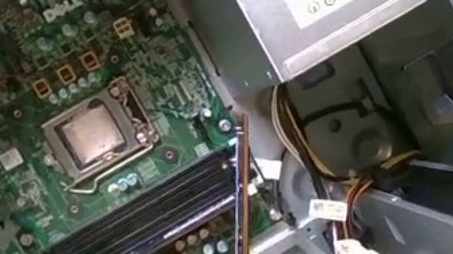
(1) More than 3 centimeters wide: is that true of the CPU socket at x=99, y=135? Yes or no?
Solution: Yes
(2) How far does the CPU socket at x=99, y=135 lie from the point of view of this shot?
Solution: About 35.8 centimeters from the camera.
